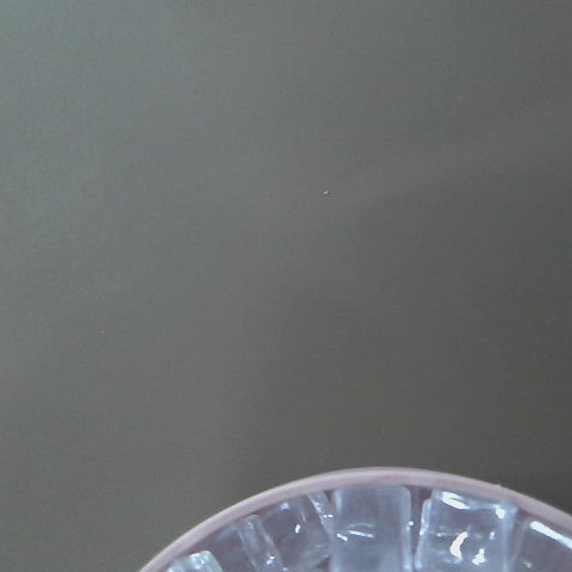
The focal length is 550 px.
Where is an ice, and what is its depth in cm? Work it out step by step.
Position in the image: (371, 553)
Opposite edges: (334, 528), (409, 528)
Size in pixels = 409 - 334 = 75 px
Physical size: about 2.7 cm
Depth = focal length * physical size / size in pixels = 550 * 2.7 / 75 = 19.8 cm
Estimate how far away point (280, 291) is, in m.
0.251
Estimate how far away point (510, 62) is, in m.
0.253
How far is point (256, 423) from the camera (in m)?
0.246
